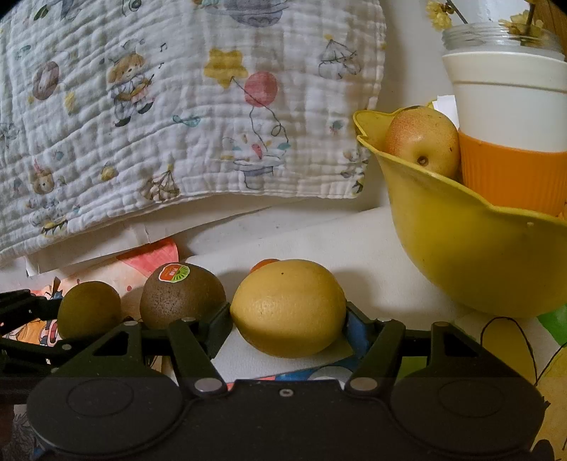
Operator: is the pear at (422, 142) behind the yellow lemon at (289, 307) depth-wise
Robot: yes
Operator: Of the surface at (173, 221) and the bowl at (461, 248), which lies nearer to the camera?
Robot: It's the bowl at (461, 248).
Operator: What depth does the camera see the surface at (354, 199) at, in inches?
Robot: Depth: 9.7 inches.
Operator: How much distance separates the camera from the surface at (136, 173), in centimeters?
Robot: The camera is 18.3 centimeters from the surface at (136, 173).
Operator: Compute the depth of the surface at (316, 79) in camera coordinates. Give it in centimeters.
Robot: 15.9 centimeters, roughly.
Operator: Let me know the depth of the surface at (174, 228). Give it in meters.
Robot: I'd say 0.232 meters.
